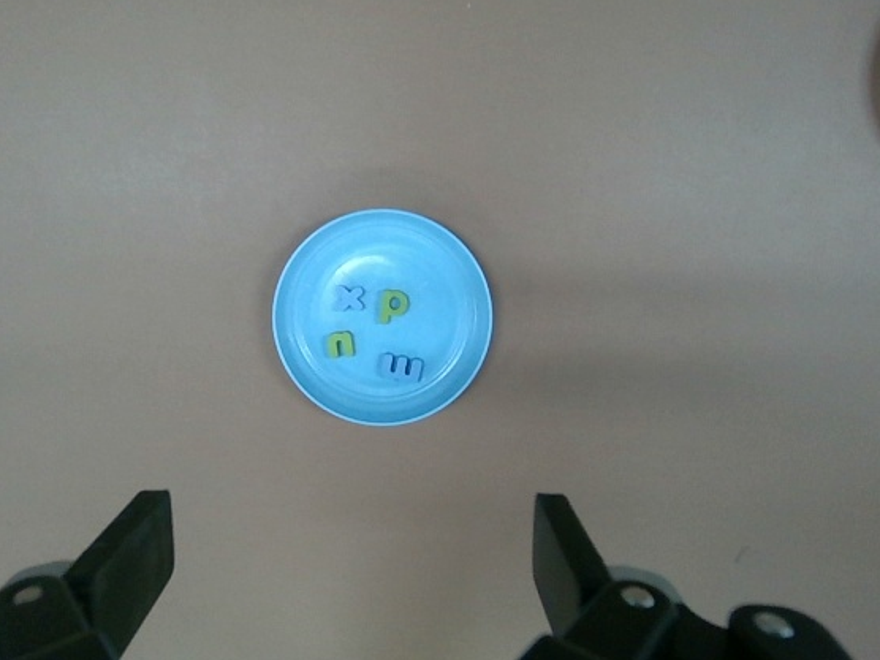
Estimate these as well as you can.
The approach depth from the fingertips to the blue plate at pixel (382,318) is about 16.4 inches.
